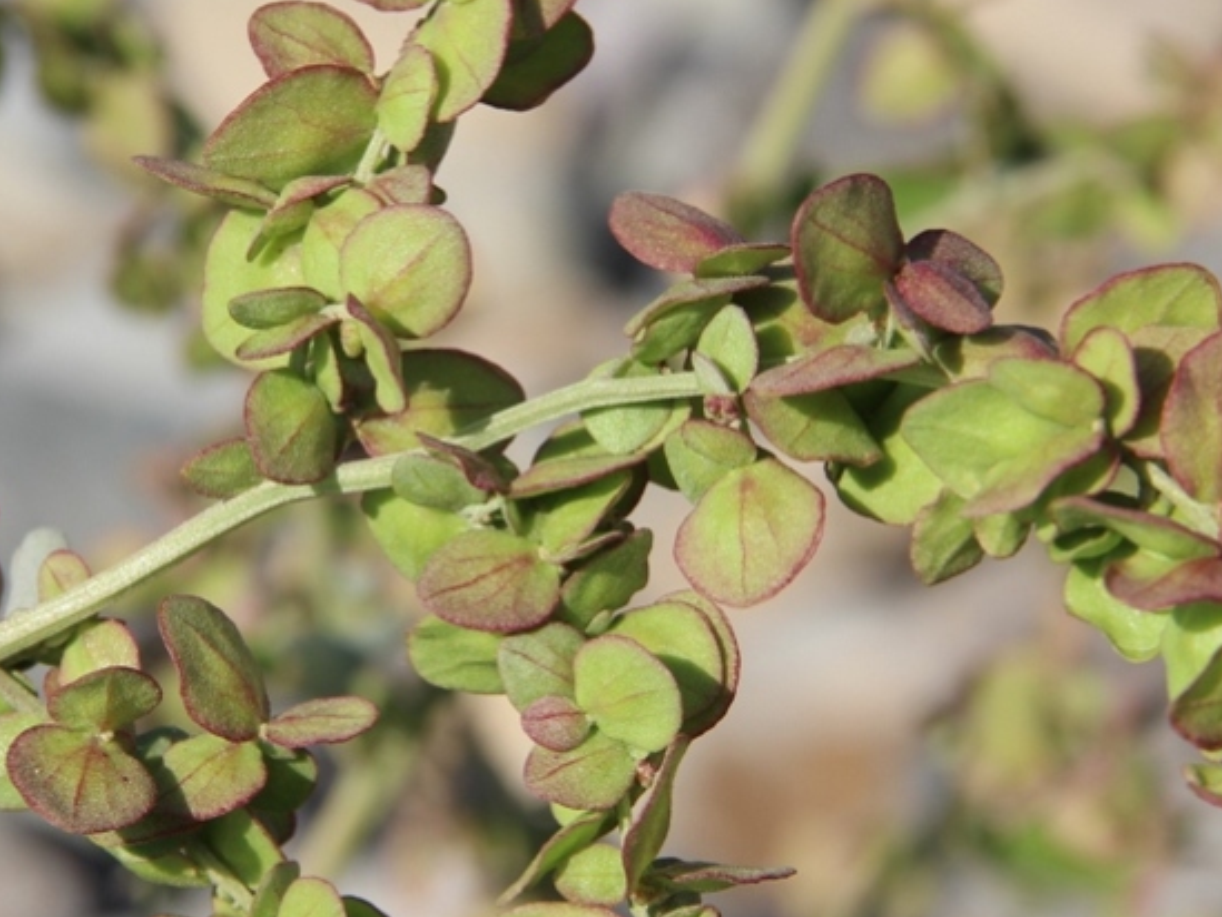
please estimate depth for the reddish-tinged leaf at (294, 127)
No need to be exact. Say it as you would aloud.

twenty-two centimetres

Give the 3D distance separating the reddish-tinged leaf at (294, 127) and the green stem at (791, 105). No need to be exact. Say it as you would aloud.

thirteen centimetres

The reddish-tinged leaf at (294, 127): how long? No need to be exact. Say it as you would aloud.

one centimetre

